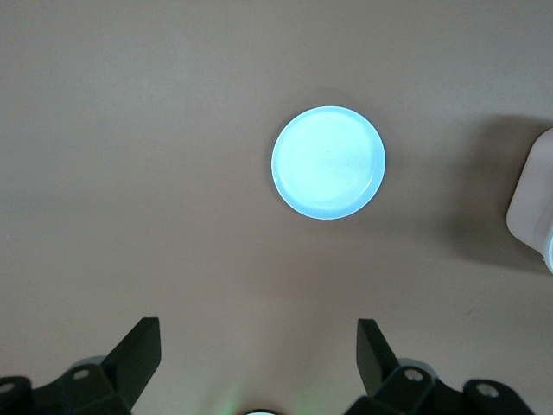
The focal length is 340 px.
the surface at 370,67 distance from lens: 0.522 m
deeper object, the surface at 15,401 vs the surface at 17,52: the surface at 17,52
the surface at 384,92 depth from viewpoint: 0.531 m
the surface at 76,208 distance from viewpoint: 0.605 m
